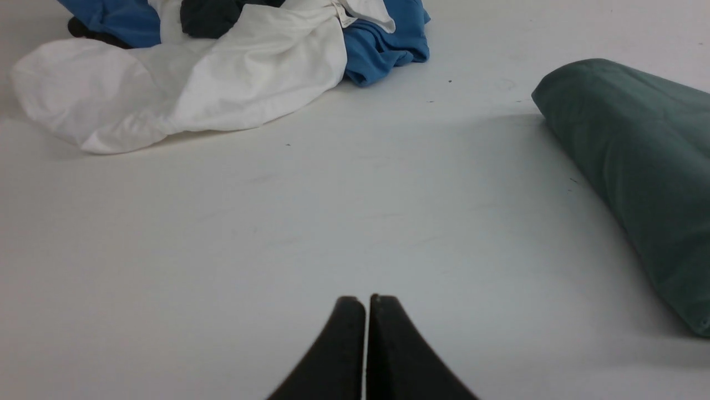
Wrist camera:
depth to the surface at (340,90) (cm): 47.8
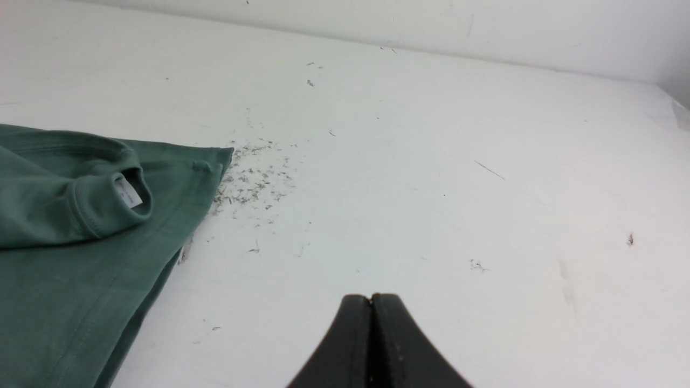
depth to the surface at (487,308) (cm): 32.9
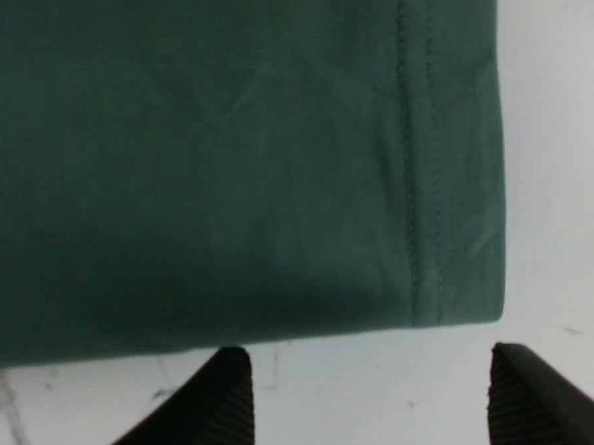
depth to the surface at (559,266) (cm): 17.5
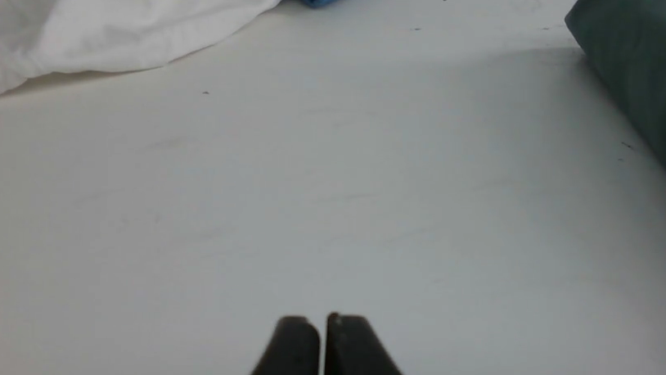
depth to the surface at (323,164) (cm): 35.7
